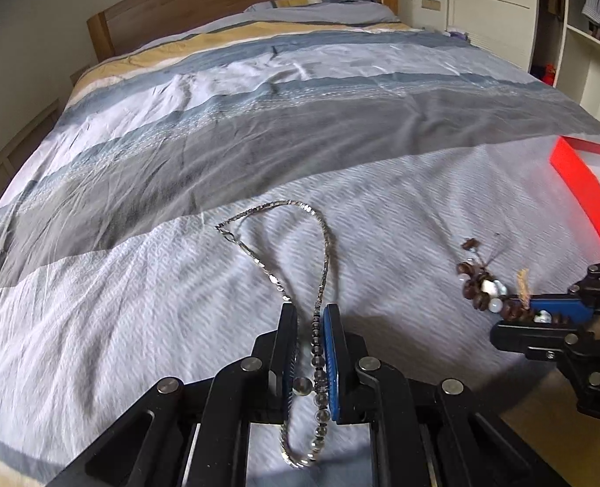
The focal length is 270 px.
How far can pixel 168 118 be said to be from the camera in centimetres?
34.5

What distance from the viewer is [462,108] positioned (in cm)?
28.8

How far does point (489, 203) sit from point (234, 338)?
20.7cm

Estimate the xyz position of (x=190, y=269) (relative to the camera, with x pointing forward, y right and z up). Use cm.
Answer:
(16.4, -7.0, -1.6)

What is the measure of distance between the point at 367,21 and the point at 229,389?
148.9cm

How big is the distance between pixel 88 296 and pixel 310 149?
0.225 metres

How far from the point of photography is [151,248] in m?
0.180

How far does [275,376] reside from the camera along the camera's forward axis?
76mm

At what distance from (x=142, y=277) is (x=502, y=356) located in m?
0.227

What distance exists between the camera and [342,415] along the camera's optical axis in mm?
66

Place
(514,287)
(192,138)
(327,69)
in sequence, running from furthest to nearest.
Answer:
(327,69), (192,138), (514,287)

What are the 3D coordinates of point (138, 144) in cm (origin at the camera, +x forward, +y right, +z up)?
(30.6, -22.4, 13.5)

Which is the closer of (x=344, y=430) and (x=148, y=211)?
(x=344, y=430)

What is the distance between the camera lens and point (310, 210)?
0.606 feet

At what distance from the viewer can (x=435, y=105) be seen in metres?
0.294

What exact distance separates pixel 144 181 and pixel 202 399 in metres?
0.240

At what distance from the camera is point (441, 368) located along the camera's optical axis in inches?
4.28

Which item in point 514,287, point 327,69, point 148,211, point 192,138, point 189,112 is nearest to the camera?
point 514,287

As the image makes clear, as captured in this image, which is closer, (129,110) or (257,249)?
(257,249)

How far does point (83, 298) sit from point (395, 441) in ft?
0.713

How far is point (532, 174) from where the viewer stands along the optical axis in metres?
0.194

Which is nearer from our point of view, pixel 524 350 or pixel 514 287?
pixel 524 350

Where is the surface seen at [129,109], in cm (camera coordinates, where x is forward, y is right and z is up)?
(45.5, -37.9, 29.4)
